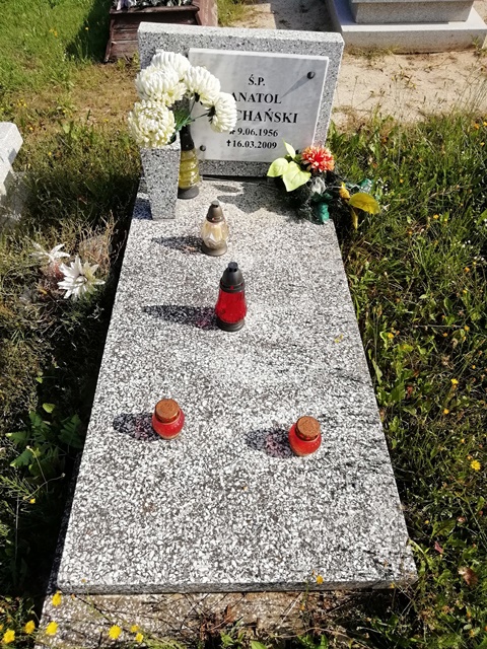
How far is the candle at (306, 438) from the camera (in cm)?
120.6
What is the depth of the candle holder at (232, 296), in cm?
142.7
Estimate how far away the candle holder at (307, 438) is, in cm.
120.6
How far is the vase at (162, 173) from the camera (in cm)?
174.4
